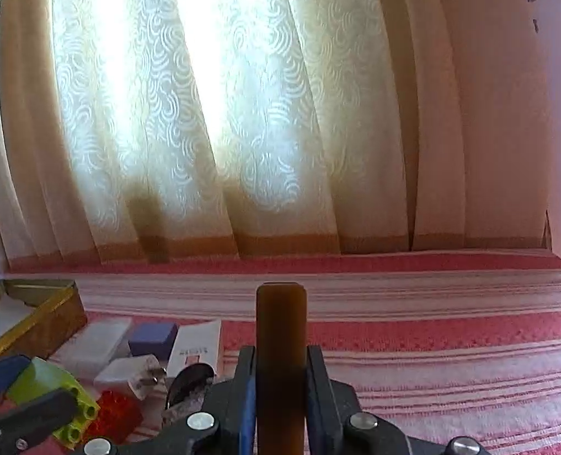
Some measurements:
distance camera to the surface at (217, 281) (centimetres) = 43
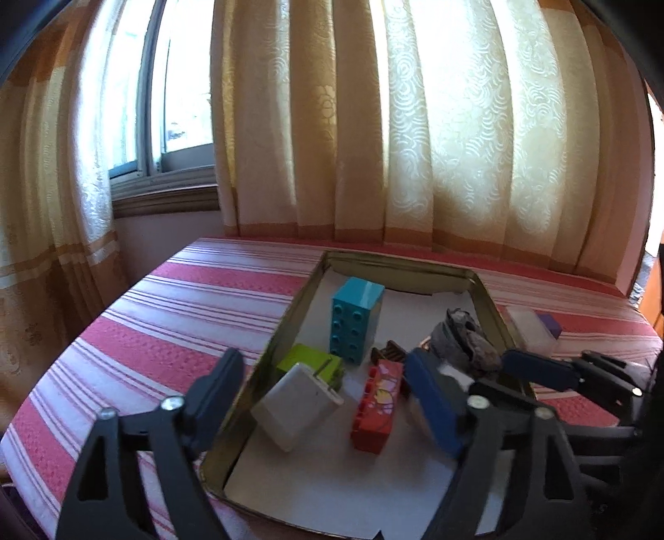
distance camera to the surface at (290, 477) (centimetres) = 12
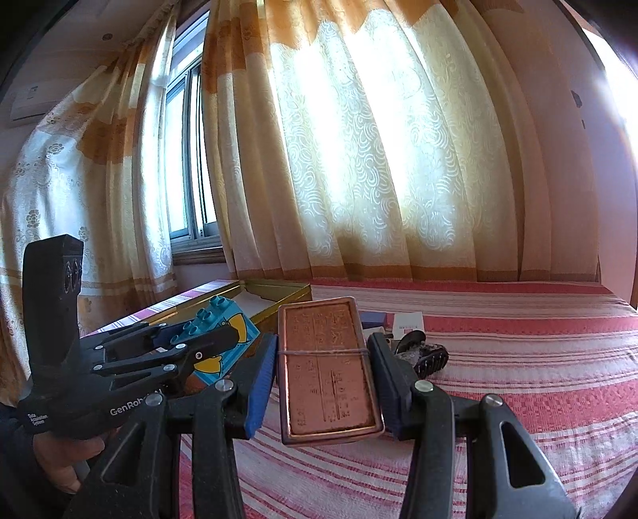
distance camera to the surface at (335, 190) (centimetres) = 59
